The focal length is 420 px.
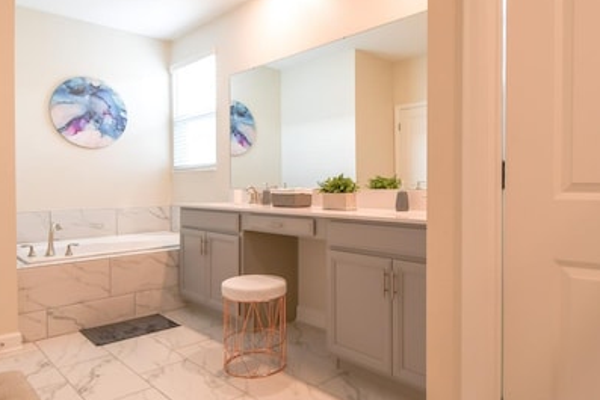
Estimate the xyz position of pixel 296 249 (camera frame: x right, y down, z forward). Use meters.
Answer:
(-0.01, 0.38, 3.33)

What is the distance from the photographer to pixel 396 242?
2036mm

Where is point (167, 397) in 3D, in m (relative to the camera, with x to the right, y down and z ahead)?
(-0.65, 0.98, 2.25)

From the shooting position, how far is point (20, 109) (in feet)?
13.1

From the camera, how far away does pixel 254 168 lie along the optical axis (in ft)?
12.4

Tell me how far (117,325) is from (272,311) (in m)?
1.21

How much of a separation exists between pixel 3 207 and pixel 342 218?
223 cm

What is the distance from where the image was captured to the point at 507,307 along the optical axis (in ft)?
4.27

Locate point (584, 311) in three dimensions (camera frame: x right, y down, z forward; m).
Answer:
(0.82, 0.32, 1.19)

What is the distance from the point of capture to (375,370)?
216 centimetres

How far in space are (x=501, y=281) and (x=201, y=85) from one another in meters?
3.82

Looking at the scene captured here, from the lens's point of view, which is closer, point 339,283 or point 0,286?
point 339,283

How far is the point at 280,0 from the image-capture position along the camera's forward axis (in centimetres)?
338

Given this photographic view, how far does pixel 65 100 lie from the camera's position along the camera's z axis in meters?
4.19

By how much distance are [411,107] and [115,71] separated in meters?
3.37

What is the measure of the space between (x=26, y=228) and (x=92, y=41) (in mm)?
1915

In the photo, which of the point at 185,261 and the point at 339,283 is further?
the point at 185,261

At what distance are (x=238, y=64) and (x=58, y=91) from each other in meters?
1.78

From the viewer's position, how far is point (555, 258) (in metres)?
1.21

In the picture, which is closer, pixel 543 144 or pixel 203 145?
pixel 543 144

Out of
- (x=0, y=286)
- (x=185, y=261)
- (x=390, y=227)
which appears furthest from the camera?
(x=185, y=261)

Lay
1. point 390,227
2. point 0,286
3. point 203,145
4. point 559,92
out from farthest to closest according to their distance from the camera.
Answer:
1. point 203,145
2. point 0,286
3. point 390,227
4. point 559,92

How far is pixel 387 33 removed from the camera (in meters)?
2.56
